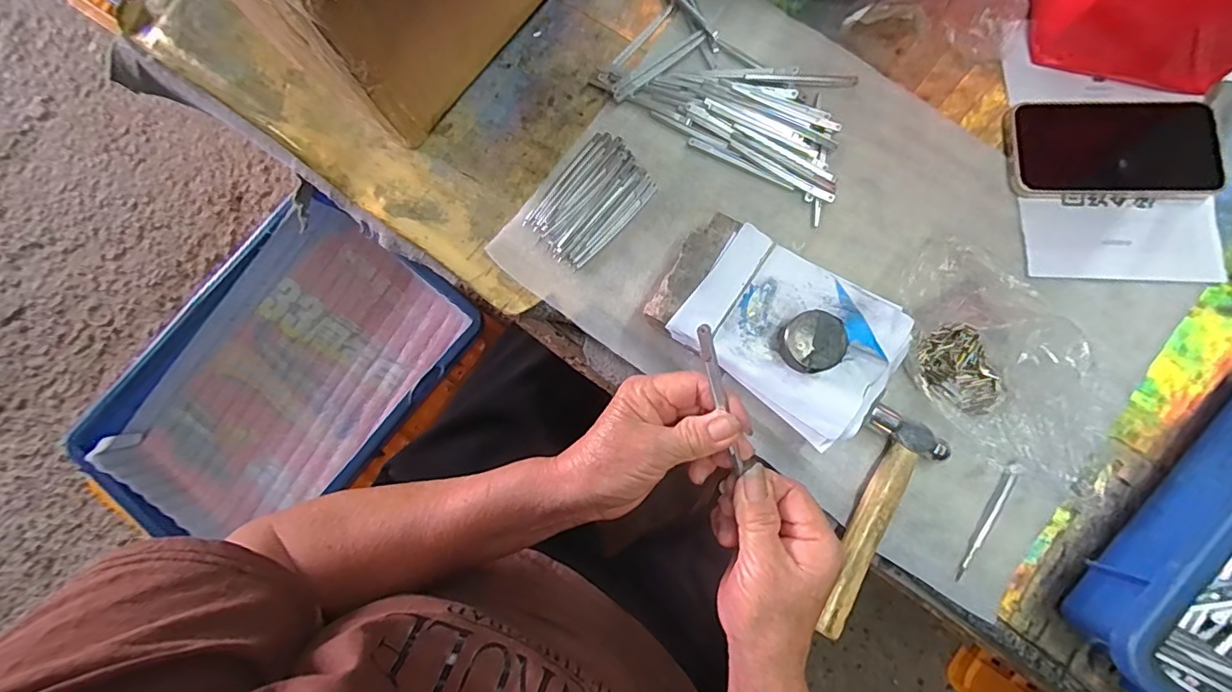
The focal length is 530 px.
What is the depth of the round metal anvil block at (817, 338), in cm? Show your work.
Edges: (777, 341), (848, 341)
Real size parallel to the image plane ≈ 4.6 cm
Size in pixels = 848 - 777 = 71 px
Depth = focal length * real size / size in pixels = 530 * 4.6 / 71 = 34.3 cm
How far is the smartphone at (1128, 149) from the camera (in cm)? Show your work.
Edges: (1005, 149), (1221, 149)
Real size parallel to the image plane ≈ 16.3 cm
Size in pixels = 1221 - 1005 = 216 px
Depth = focal length * real size / size in pixels = 530 * 16.3 / 216 = 40.0 cm
